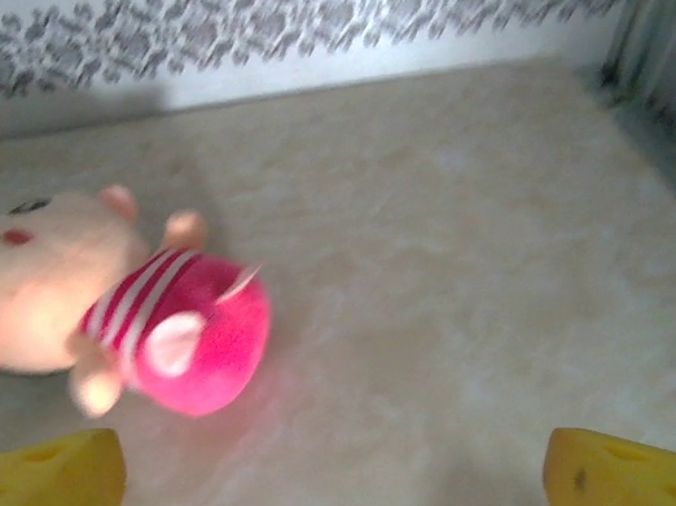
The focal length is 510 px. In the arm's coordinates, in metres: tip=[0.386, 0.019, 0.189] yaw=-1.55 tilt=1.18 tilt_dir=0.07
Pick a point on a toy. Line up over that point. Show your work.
Toy: pixel (86, 309)
Where the gripper would land: below the image
Offset right in the image ≈ -0.137 m
Offset up in the image ≈ 0.118 m
Image right, in the arm's axes = (cos(yaw), sin(yaw)) = (cos(-1.55), sin(-1.55)) = (0.021, -1.000)
Image up, in the arm's axes = (-sin(yaw), cos(yaw)) = (1.000, 0.021)
Move = offset right × image right + offset up × image up = -0.137 × (0.021, -1.000) + 0.118 × (1.000, 0.021) = (0.115, 0.139) m
Goal = tip + move = (0.386, 0.019) + (0.115, 0.139) = (0.501, 0.158) m
Length of the move = √(0.115² + 0.139²) = 0.180 m
Lined up before the move (within 0.02 m)? 0.180 ≥ 0.02, so no
